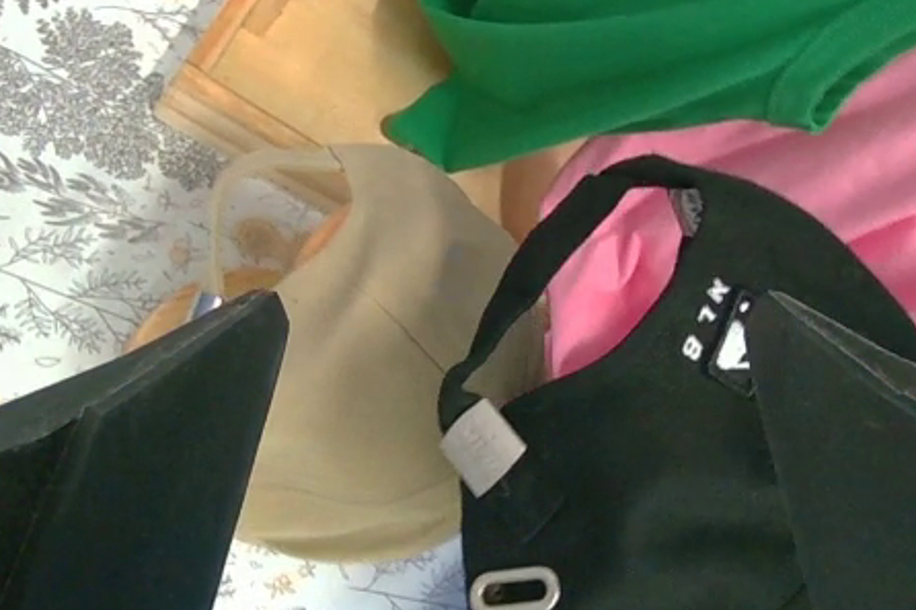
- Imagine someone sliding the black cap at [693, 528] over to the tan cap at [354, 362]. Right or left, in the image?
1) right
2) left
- 2) left
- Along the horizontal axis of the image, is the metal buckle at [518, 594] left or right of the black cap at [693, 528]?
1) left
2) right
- 1) left
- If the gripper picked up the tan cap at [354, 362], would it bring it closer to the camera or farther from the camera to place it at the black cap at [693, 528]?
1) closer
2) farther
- 1) closer
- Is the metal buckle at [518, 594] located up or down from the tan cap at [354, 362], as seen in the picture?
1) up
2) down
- 2) down
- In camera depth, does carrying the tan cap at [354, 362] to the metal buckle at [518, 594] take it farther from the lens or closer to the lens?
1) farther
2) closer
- 2) closer
